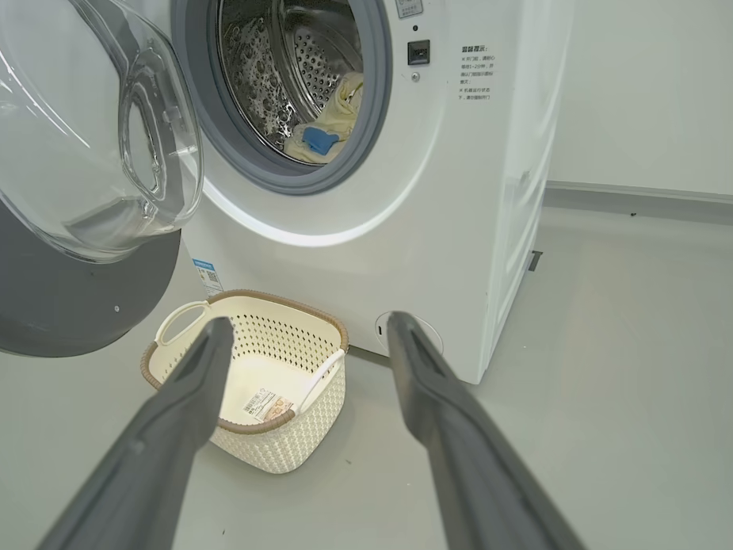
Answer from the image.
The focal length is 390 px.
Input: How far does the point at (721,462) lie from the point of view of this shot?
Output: 50.5cm
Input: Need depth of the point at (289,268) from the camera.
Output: 61.8cm
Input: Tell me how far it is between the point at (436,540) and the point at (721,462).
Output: 35.6cm
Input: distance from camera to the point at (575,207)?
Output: 103.8cm
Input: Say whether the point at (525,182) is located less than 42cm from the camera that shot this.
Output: No
